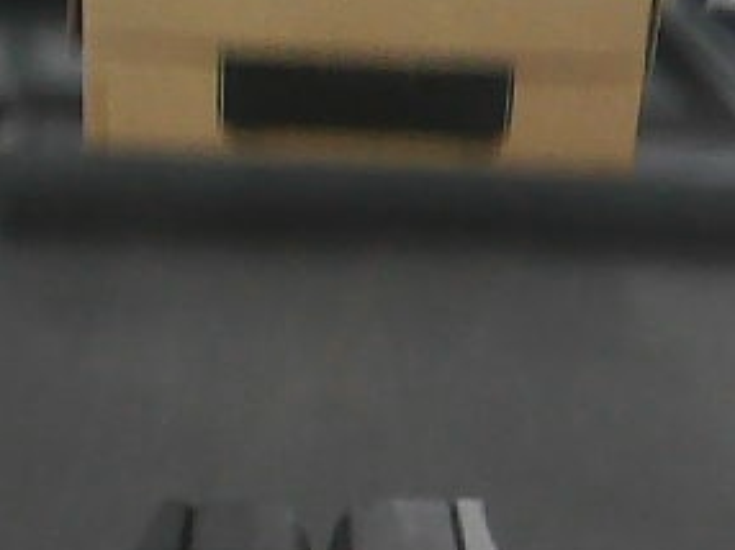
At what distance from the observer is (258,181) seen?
3.294ft

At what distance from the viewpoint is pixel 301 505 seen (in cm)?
70.8

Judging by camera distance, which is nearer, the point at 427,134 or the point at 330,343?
the point at 330,343

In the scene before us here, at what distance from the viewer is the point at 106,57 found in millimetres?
985

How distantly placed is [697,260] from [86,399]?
51.9cm

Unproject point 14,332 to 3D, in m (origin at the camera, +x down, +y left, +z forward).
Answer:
(0.041, 0.249, 0.881)

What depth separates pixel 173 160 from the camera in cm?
99.4

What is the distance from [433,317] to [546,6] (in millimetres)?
262

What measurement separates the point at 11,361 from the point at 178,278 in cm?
16.3

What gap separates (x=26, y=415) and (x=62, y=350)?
80mm

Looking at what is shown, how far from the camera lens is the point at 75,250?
100.4 centimetres

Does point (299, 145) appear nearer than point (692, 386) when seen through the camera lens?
No

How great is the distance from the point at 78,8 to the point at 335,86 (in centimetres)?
22.4

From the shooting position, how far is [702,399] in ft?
2.841

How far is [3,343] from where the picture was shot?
2.852 ft

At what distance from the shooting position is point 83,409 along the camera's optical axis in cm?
80.2

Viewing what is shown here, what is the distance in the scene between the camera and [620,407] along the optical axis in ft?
2.793

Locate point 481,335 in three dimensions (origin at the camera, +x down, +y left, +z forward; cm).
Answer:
(4.3, -8.1, 92.0)

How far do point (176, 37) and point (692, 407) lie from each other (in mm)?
472

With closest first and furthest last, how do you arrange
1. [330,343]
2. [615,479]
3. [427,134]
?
[615,479]
[330,343]
[427,134]

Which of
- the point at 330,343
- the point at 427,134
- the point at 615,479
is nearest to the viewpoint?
the point at 615,479

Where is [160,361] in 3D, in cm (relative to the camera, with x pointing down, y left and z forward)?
(5.9, 14.2, 86.1)

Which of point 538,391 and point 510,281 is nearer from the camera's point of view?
point 538,391
